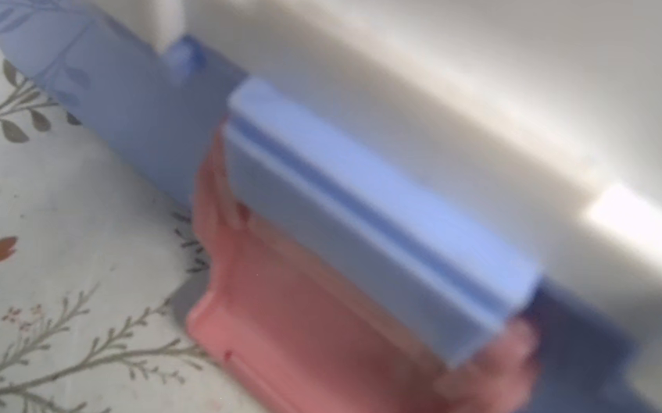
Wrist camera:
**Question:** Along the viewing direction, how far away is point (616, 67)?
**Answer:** 0.05 m

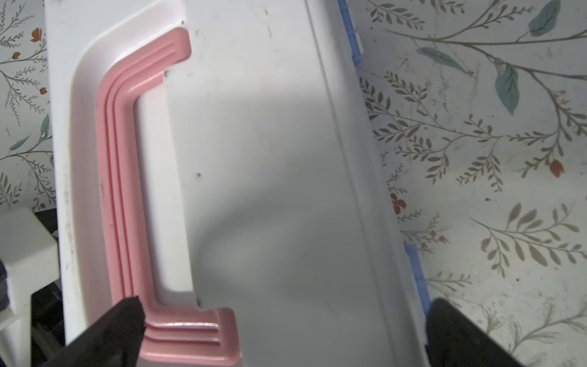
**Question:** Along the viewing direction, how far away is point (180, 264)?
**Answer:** 0.12 m

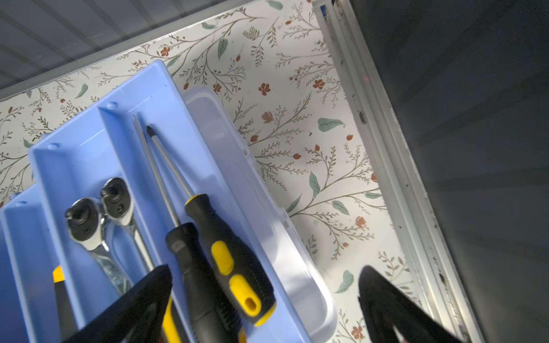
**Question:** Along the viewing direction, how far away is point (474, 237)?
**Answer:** 0.21 m

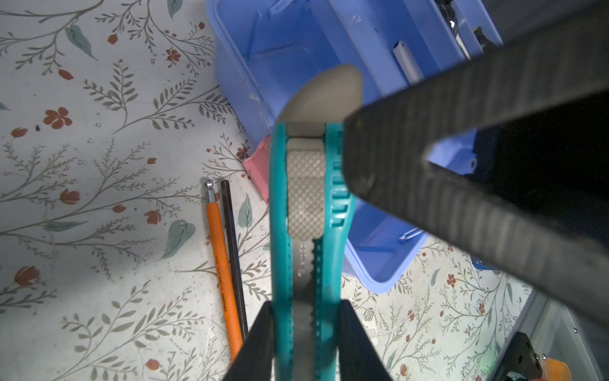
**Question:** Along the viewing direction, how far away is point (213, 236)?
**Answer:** 0.19 m

